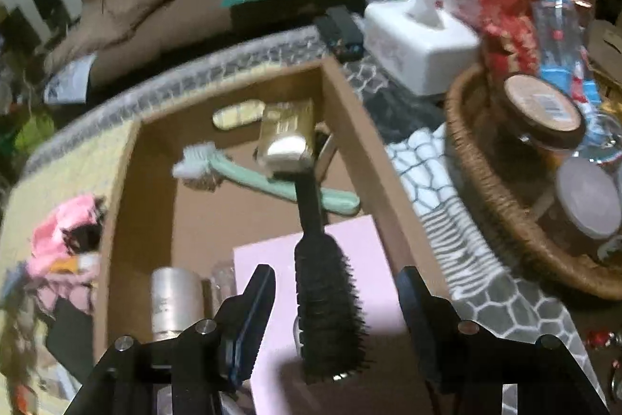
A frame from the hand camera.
Determine whether the gold packet at [286, 141] is narrower than 7.6 centimeters.
Yes.
What is the distance between the camera and the white tissue box at [423, 58] in cm?
30.4
How far into the scene is the gold packet at [286, 141], counting from the camera in cm?
26.3
